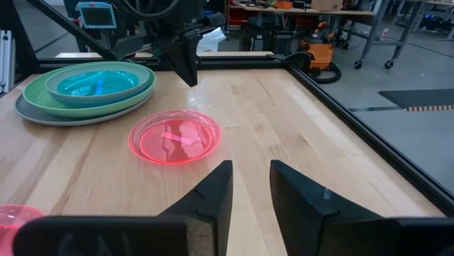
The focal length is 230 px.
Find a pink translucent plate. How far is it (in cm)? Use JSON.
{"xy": [175, 136], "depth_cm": 41.6}
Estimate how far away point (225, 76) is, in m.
0.660
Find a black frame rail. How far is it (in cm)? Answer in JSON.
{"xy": [434, 191], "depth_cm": 32.2}
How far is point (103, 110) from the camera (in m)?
0.415
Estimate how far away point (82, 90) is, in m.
0.489
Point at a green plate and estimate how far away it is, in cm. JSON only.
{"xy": [37, 96], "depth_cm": 44.4}
